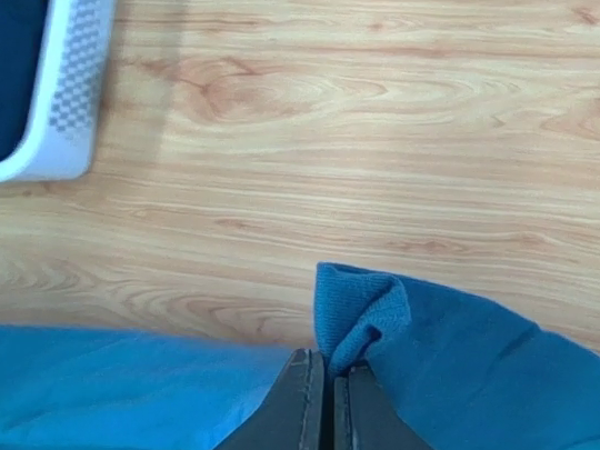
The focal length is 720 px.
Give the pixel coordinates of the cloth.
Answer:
[501,388]

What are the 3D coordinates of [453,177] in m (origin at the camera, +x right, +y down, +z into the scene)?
(0.107, -0.033, 0.495)

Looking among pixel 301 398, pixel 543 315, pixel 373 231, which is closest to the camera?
pixel 301 398

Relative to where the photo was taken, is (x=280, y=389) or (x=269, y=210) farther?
(x=269, y=210)

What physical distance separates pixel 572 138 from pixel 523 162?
0.035m

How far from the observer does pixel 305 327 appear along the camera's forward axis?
502 mm

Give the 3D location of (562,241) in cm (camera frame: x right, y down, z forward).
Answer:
(17.1, 1.1, 45.7)

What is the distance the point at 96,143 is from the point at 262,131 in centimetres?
15.1

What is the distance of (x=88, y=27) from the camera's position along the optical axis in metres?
0.570

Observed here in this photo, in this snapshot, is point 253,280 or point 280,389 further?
point 253,280

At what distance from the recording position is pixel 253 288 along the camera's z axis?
523mm

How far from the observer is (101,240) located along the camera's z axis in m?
0.582

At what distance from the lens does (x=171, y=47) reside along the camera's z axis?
610mm

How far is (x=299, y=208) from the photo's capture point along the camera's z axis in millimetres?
529

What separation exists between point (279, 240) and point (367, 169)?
0.082 metres

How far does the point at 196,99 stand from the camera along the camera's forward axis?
1.927ft

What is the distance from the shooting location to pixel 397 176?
0.510 metres

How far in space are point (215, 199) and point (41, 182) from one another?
6.54 inches
